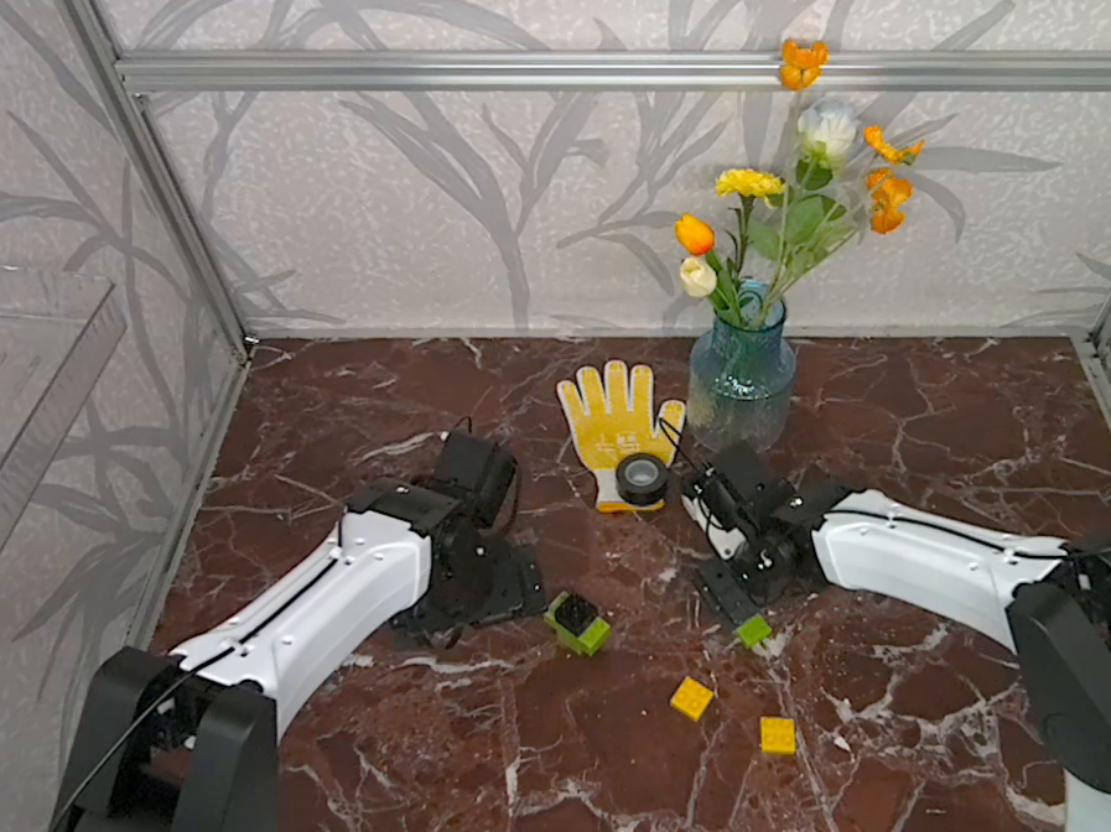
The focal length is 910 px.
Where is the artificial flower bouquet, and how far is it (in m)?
(780, 234), 0.968 m
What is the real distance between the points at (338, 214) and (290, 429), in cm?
27.3
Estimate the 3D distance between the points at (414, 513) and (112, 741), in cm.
23.0
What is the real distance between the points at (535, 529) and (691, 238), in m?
0.375
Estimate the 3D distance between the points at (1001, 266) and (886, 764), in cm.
67.5
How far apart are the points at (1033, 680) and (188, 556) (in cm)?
88.7
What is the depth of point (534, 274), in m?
1.204
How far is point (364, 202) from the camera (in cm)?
111.1
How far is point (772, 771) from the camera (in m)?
0.868
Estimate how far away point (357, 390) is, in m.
1.181
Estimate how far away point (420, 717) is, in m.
0.903
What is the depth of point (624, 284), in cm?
121.4
